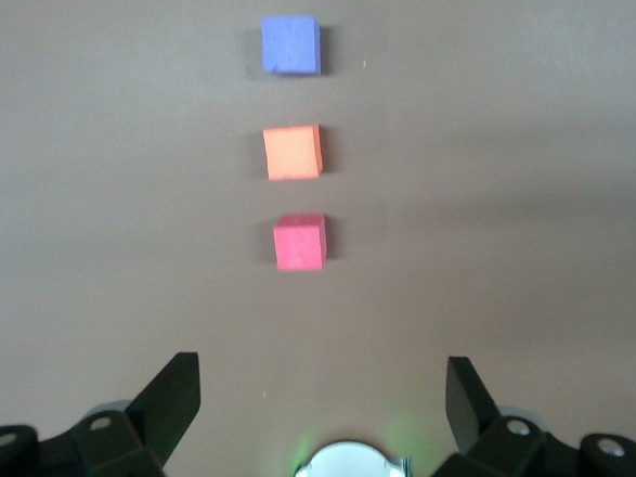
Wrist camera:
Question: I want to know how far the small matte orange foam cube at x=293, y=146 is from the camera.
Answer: Looks like 50.8 cm.

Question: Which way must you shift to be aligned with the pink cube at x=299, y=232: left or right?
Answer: Left!

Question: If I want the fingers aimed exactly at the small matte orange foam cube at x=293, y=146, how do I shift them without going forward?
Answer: Jog 5.9 cm left and 12.2 cm up.

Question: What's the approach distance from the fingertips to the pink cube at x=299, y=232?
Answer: The pink cube at x=299, y=232 is 38.1 cm ahead.

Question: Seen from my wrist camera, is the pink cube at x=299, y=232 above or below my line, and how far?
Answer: 1.5 cm up in the wrist view.

